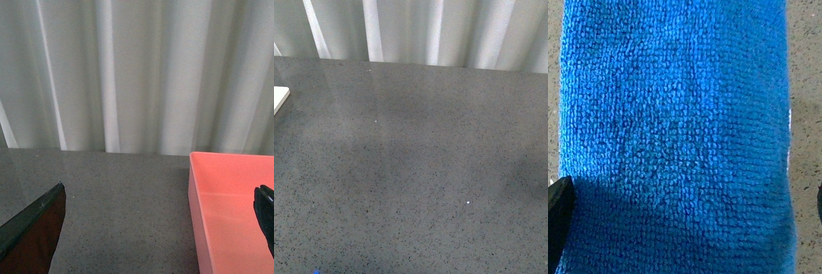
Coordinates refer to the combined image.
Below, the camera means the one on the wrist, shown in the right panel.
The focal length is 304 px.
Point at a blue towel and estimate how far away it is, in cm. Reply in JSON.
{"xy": [672, 128], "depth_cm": 9.2}
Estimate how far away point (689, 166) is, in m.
0.088
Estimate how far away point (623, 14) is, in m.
0.105
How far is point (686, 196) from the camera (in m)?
0.087
